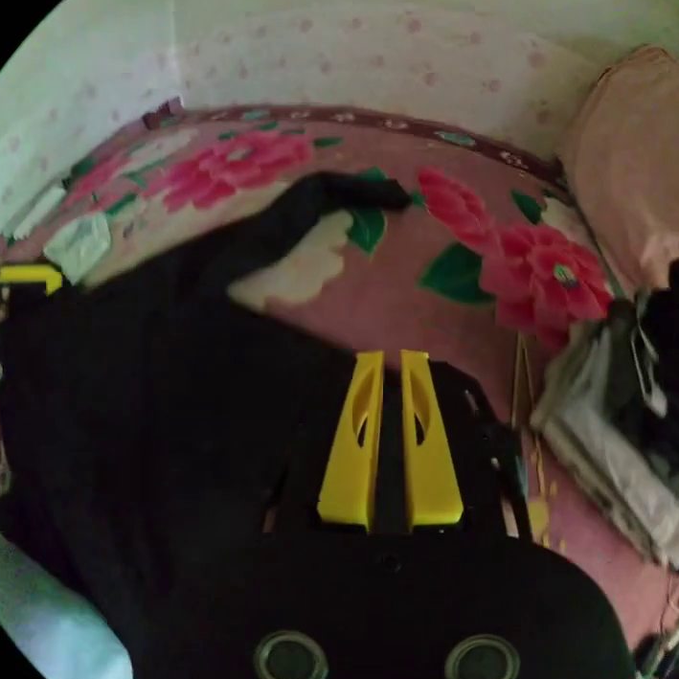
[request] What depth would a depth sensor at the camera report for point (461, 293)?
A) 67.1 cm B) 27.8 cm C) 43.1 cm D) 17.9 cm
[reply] C) 43.1 cm
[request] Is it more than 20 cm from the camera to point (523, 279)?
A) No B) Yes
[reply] B) Yes
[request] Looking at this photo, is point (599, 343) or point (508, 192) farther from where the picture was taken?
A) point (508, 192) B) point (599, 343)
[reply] A) point (508, 192)
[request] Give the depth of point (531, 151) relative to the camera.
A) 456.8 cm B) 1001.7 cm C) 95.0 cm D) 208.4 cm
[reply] C) 95.0 cm
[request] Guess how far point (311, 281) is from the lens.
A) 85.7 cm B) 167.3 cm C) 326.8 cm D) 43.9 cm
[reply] D) 43.9 cm
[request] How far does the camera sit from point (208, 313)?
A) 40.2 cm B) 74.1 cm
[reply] A) 40.2 cm
